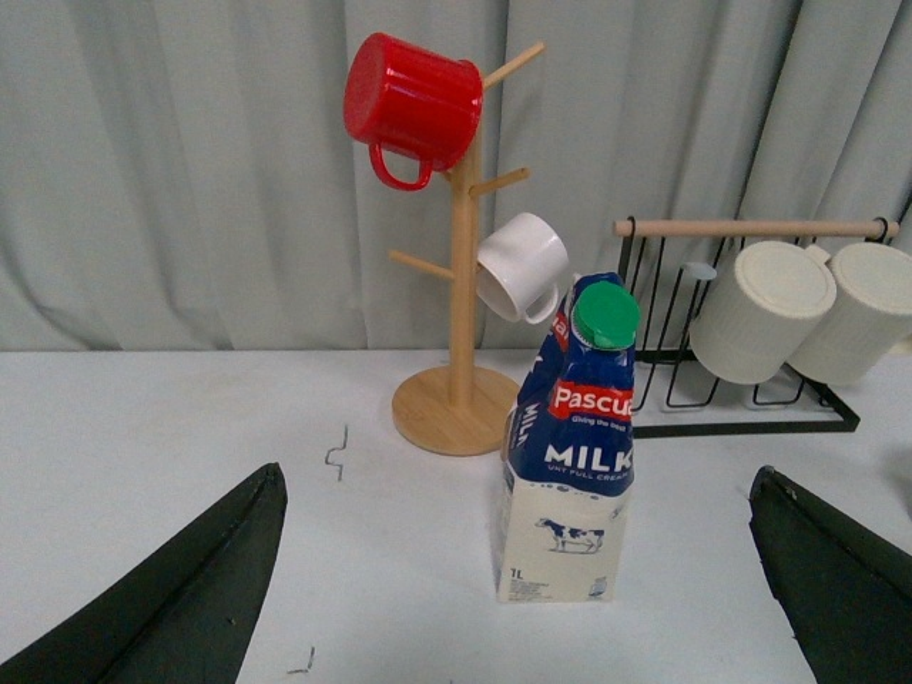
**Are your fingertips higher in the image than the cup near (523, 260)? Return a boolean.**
False.

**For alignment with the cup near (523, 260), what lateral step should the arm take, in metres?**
Right 0.045 m.

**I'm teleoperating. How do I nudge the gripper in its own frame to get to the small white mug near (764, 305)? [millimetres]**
Right 213 mm / down 106 mm / forward 290 mm.

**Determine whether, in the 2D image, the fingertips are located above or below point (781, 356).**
Below.

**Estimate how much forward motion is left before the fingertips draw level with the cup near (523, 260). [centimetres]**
35.0 cm.

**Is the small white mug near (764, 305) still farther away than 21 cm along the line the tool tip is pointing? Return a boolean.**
True

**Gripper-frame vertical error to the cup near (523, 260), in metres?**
Down 0.094 m.

